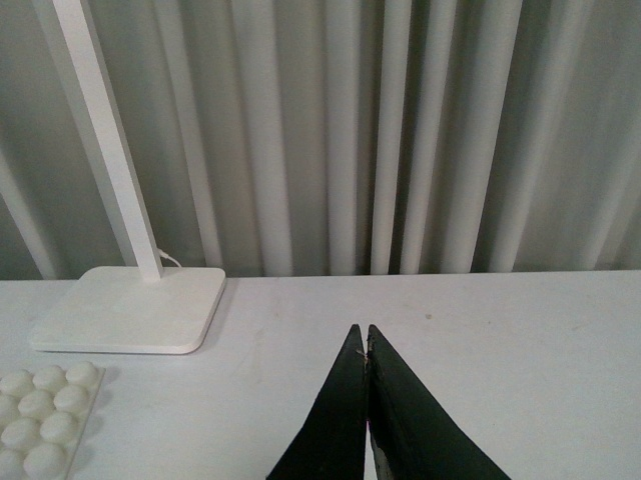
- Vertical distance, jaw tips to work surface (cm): 27
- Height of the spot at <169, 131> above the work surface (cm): 20
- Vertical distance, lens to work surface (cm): 34
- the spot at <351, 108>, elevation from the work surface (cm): 24
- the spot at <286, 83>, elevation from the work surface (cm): 27
